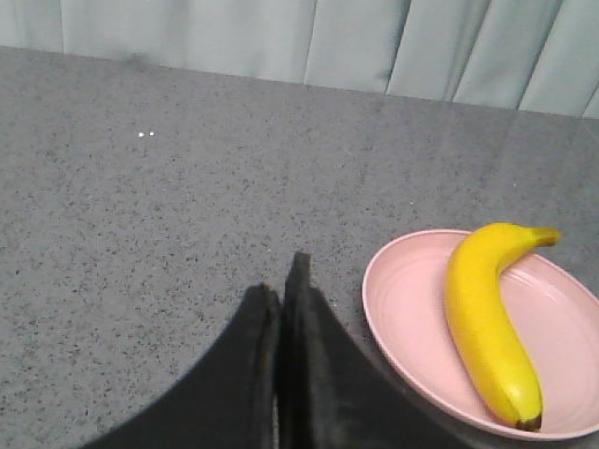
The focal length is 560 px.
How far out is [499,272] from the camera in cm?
46.8

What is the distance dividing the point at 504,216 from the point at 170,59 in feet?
1.543

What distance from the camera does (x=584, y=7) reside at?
712mm

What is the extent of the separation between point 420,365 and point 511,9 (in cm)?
50.9

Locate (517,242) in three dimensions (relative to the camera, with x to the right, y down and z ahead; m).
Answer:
(0.181, 0.015, 0.478)

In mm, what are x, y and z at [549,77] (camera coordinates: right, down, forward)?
(342, -201, 777)

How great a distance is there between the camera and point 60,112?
637 mm

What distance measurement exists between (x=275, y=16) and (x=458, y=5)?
23.0 cm

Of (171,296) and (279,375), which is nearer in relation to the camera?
(279,375)

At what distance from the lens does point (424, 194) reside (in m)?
0.604

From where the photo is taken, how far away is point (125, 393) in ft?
1.229

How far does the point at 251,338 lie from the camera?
0.097 m

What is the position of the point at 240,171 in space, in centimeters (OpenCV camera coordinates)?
(-6.2, -5.6, 59.2)

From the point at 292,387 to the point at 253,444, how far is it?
0.033m

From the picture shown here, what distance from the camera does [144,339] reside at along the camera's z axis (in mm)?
409

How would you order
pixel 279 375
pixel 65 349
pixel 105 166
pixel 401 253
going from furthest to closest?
pixel 105 166
pixel 401 253
pixel 65 349
pixel 279 375

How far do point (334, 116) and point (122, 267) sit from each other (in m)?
0.363

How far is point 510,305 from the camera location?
1.581 feet

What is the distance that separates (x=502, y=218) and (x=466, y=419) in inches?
10.96

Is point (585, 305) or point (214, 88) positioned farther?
point (214, 88)

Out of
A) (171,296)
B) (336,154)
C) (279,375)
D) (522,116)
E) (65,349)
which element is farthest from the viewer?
(522,116)

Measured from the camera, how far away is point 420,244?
0.505 meters

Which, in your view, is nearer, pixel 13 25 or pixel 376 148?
pixel 376 148
